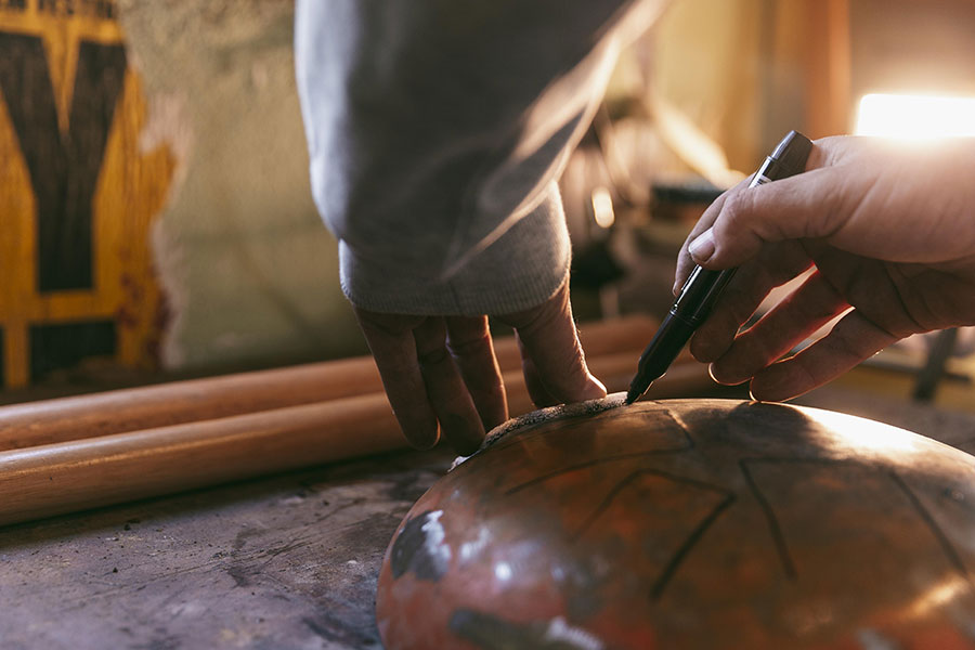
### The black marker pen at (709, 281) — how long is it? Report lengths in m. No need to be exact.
approximately 0.13 m

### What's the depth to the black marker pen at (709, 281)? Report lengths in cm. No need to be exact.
approximately 50 cm

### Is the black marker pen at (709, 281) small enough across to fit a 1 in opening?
yes

